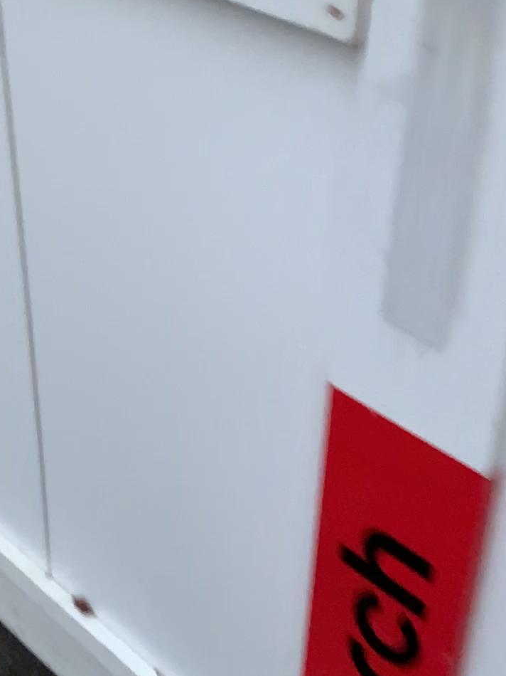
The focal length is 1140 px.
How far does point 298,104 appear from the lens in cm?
81

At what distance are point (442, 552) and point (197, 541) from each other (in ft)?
1.21

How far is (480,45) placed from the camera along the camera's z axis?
0.65m

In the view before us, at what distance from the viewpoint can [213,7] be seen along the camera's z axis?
32.9 inches

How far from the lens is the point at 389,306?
0.78m

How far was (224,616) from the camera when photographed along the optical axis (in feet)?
3.90

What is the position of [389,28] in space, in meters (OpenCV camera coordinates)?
(0.09, -0.19, 0.70)

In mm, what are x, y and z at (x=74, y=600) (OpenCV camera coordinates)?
(-223, 326, 1459)

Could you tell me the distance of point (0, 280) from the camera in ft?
4.12

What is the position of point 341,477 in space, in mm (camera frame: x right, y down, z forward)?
(70, 110, 918)

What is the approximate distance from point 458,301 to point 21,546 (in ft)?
3.04

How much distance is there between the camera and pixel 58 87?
1022mm

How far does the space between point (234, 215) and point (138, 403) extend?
298mm

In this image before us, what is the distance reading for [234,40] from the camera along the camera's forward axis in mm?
835

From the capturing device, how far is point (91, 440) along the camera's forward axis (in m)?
1.25
